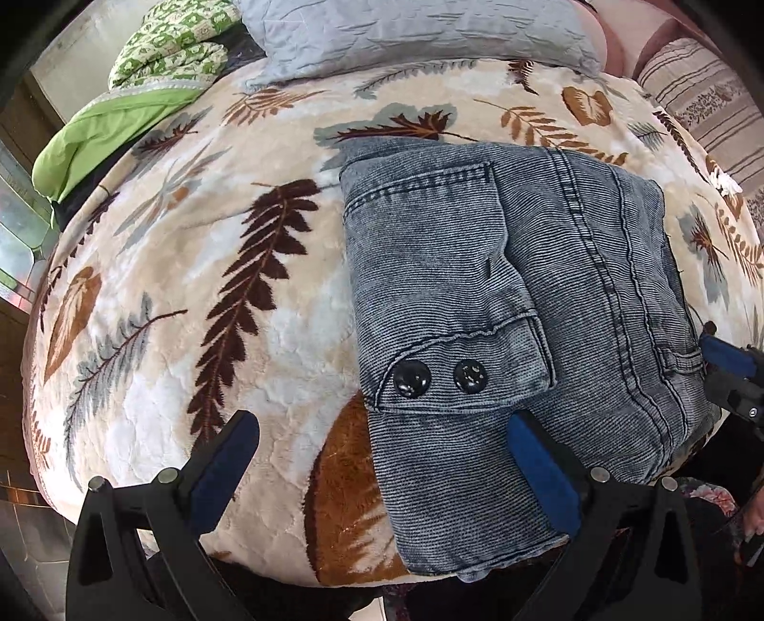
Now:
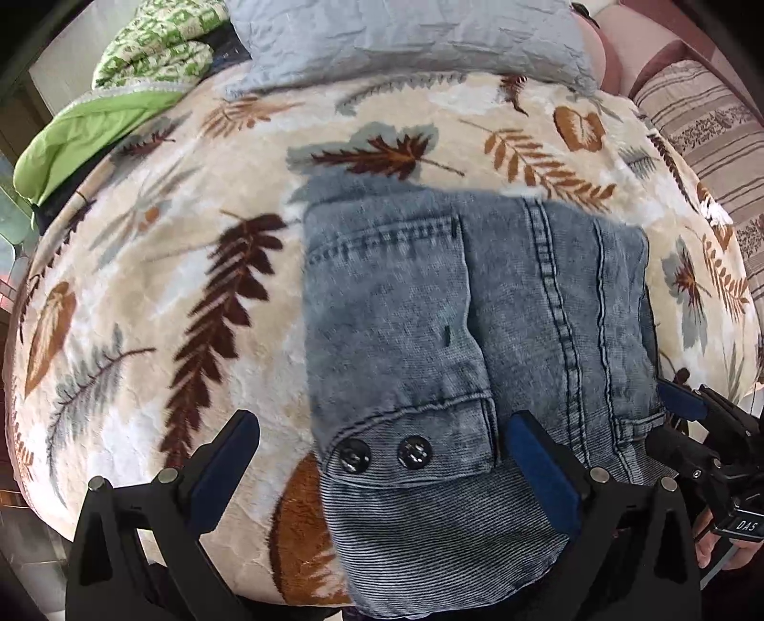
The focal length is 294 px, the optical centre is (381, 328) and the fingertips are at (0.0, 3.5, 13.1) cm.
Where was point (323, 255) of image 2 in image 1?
[366, 199]
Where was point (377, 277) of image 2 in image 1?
[419, 217]
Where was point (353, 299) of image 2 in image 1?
[398, 234]
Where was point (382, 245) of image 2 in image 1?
[421, 189]
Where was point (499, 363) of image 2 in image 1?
[540, 285]
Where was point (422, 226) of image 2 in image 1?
[458, 172]
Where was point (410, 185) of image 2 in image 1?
[440, 143]
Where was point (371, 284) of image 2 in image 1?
[414, 223]
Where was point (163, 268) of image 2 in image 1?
[195, 235]
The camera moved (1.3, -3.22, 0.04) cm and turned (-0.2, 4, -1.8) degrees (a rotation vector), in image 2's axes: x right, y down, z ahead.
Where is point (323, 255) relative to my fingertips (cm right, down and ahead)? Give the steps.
Match in image 1: (366, 199)
Lens distortion: too large to triangulate
Depth ≈ 14.4 cm
Right of the camera = (x − centre x) × depth / focal length = (323 − 381) × 14.4 / 294 = -2.8 cm
Down from the camera = (y − centre y) × depth / focal length = (255 − 328) × 14.4 / 294 = -3.6 cm
Offset = (right, down, depth) − fingertips = (-2.8, -3.6, 14.4) − (0.0, 3.5, 13.1) = (-2.8, -7.1, 1.3) cm
Between the fingers? no
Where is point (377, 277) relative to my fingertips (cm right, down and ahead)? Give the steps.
Match in image 1: (419, 217)
Lens distortion: too large to triangulate
Depth ≈ 13.7 cm
Right of the camera = (x − centre x) × depth / focal length = (377 − 381) × 13.7 / 294 = -0.2 cm
Down from the camera = (y − centre y) × depth / focal length = (277 − 328) × 13.7 / 294 = -2.4 cm
Offset = (right, down, depth) − fingertips = (-0.2, -2.4, 13.7) − (0.0, 3.5, 13.1) = (-0.2, -5.9, 0.6) cm
Between the fingers? no
